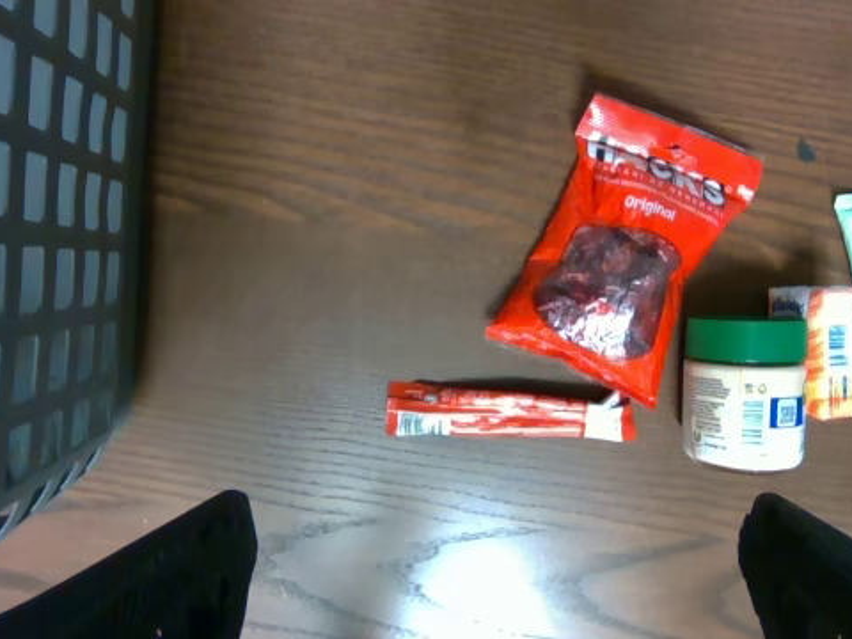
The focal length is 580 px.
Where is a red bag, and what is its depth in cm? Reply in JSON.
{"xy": [661, 183], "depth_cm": 32.9}
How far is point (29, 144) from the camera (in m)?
0.217
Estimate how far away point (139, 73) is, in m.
0.307
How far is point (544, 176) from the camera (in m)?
0.356
